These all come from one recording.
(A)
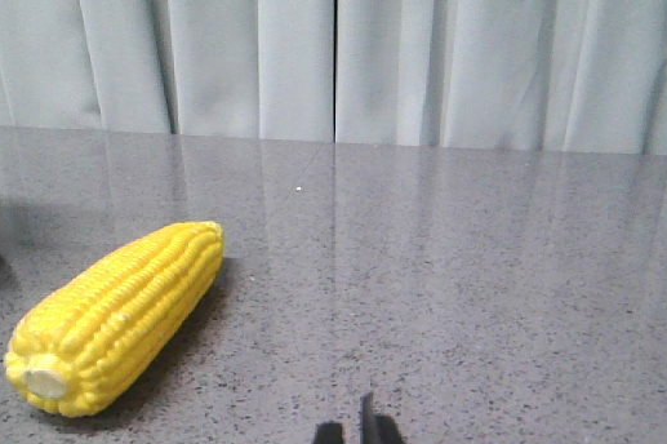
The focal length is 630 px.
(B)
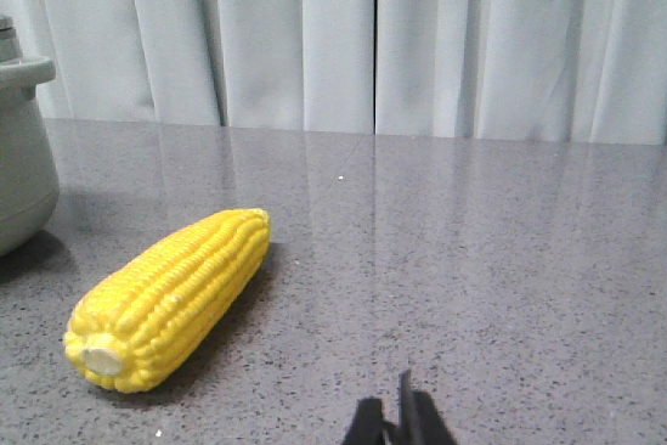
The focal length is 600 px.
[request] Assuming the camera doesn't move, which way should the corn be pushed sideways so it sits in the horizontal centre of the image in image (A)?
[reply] Right.
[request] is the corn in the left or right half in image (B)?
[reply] Left.
